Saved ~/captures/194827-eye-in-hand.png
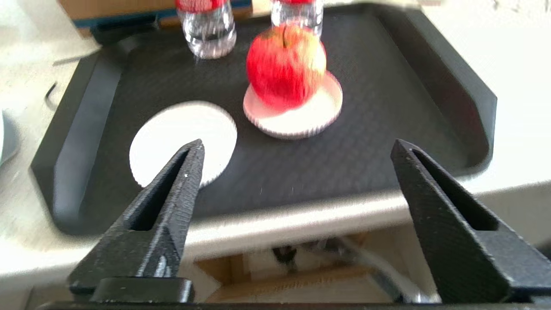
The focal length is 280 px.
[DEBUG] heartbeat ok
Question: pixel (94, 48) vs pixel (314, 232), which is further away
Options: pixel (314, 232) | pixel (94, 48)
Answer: pixel (94, 48)

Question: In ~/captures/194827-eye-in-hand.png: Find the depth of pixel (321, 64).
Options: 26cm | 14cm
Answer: 26cm

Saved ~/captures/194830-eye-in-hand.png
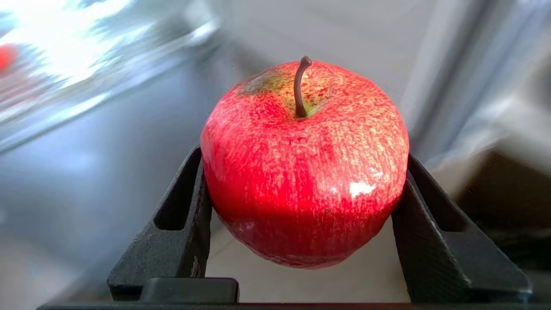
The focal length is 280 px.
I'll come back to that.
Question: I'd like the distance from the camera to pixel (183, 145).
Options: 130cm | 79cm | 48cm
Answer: 79cm

